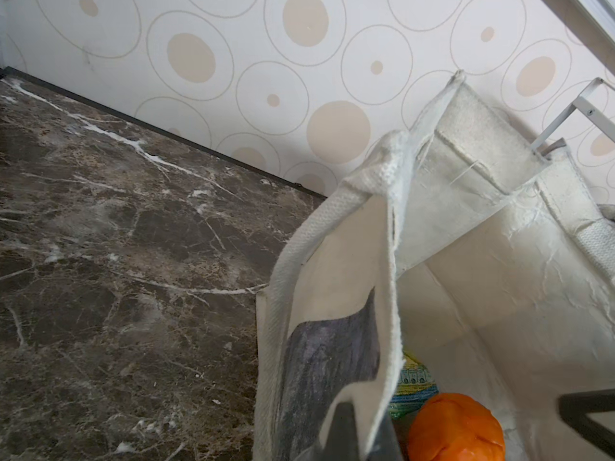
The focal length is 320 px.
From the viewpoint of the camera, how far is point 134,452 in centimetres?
26.1

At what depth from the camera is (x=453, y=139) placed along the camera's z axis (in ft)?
0.597

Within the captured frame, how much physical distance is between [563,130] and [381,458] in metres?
0.662

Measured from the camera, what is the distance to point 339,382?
0.313 feet

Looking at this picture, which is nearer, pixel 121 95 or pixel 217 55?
pixel 217 55

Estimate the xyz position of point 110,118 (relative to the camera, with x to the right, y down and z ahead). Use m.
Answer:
(-0.246, -0.133, 0.462)

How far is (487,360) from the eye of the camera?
290 mm

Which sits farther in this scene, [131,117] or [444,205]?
[131,117]

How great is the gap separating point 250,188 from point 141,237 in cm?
16.6

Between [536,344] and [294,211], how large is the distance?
1.169ft

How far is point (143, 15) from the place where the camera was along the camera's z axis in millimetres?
429

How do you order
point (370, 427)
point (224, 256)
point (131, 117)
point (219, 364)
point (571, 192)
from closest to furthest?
point (370, 427), point (571, 192), point (219, 364), point (224, 256), point (131, 117)

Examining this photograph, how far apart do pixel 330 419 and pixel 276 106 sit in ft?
1.560

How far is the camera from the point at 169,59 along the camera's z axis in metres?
0.461

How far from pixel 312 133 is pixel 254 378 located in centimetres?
35.3

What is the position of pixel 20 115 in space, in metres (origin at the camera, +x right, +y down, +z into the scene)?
(-0.308, -0.117, 0.409)

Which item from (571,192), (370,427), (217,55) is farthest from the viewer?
(217,55)

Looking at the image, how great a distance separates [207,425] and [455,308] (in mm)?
250

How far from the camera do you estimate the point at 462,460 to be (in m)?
0.213

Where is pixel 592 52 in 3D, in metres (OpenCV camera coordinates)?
(0.427, -0.251, 0.426)

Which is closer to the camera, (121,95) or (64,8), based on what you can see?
(64,8)

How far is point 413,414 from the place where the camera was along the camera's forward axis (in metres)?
0.260

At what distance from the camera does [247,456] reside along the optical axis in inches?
11.24
